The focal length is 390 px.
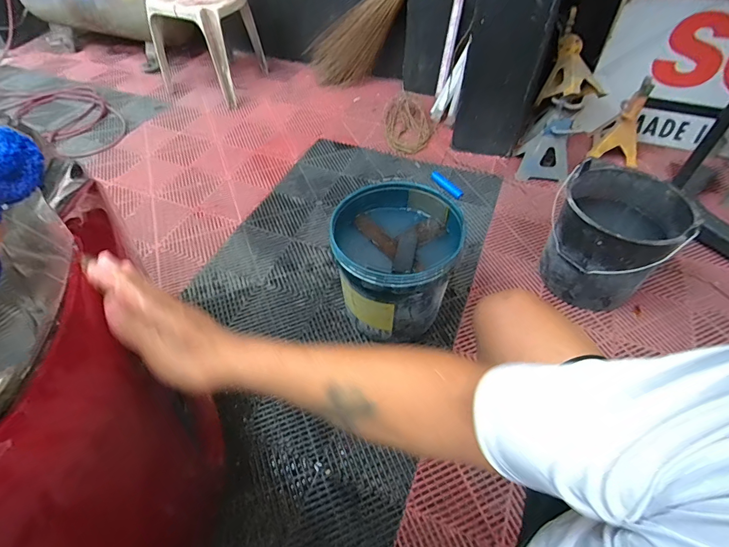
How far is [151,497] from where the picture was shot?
52.6cm

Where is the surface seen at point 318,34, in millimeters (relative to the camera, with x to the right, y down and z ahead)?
(-255, -1310, 2123)

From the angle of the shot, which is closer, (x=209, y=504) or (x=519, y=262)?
(x=209, y=504)

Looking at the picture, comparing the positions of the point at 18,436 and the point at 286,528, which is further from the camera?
the point at 286,528

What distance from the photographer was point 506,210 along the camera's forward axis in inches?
55.49

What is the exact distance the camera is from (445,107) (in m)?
1.83

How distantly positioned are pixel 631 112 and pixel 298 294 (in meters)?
1.63

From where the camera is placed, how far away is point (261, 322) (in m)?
1.12

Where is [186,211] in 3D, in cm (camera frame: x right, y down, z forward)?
(-65.7, -23.0, 142.9)

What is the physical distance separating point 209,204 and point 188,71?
127.5 centimetres

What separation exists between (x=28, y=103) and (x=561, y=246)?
256.9 cm

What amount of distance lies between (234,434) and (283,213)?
2.600 ft

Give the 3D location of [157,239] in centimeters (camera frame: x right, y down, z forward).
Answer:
(-71.0, -11.5, 132.5)

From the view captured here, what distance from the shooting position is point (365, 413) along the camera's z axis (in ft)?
1.16

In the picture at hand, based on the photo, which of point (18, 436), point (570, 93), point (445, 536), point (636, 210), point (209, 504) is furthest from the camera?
point (570, 93)

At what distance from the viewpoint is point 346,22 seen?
1921mm

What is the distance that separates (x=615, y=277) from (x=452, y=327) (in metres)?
0.45

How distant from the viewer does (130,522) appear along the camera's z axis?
504 millimetres

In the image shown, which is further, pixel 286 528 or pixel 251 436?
pixel 251 436

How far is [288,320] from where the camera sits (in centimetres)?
112.5

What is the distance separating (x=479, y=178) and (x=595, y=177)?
18.11 inches

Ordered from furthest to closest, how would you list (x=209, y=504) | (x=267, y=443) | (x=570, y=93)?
(x=570, y=93) > (x=267, y=443) > (x=209, y=504)

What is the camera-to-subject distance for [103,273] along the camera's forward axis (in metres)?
0.37
